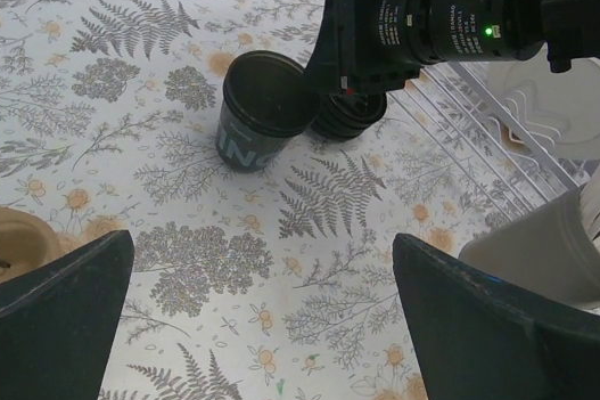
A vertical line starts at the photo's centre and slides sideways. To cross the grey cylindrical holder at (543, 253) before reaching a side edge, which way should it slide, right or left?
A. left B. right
B
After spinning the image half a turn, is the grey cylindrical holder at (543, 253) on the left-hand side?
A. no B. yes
B
